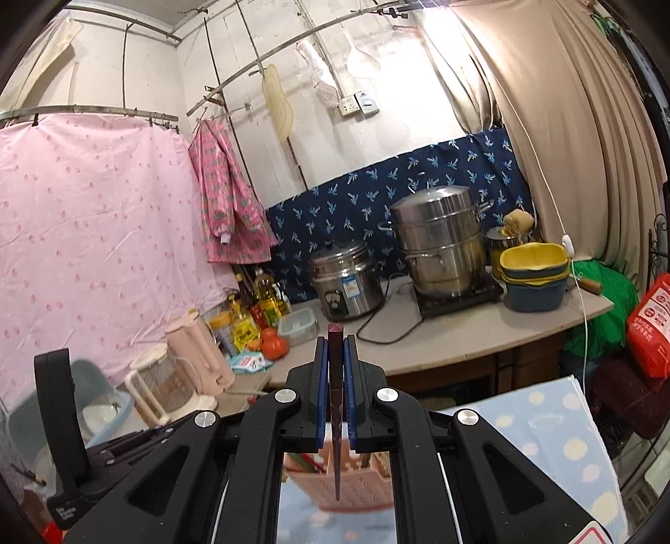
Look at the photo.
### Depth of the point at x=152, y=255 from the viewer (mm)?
814mm

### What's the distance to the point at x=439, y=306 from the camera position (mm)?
750mm

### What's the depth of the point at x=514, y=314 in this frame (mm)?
610mm

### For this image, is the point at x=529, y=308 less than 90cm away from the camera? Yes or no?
Yes

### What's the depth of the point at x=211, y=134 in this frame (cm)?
100.5cm

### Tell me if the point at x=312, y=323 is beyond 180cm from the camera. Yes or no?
No

